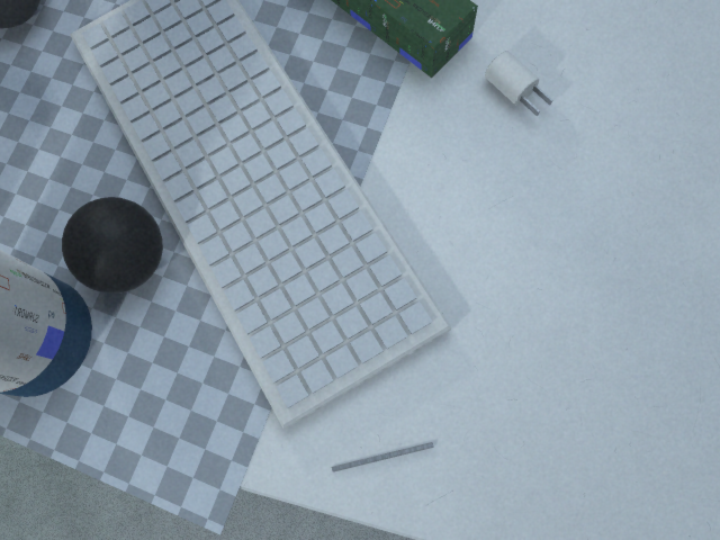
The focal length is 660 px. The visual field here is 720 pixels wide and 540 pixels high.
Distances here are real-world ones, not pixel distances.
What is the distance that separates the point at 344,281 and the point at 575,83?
22.8 cm

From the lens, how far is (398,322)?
0.444 meters

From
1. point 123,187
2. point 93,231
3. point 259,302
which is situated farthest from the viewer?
point 123,187

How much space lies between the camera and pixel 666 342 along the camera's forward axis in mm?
449

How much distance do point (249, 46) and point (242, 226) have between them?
5.72 inches

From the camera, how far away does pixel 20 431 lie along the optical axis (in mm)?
454

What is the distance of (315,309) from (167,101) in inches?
7.90

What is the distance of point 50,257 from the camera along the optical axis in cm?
48.7

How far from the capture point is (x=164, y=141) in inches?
19.22

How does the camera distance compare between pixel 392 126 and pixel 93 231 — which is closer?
pixel 93 231

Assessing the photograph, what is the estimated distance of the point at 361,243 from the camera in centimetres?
45.9

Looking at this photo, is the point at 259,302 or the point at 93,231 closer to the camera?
the point at 93,231

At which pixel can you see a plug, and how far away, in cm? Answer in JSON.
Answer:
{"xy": [515, 80], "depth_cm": 48.0}

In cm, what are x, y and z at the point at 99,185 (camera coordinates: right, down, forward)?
(-20.0, -6.5, 50.0)

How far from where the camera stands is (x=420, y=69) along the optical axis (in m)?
0.511

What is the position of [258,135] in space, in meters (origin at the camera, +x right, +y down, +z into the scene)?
(-0.075, -0.099, 0.485)

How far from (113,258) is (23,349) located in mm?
77

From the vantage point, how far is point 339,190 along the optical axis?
47.3cm
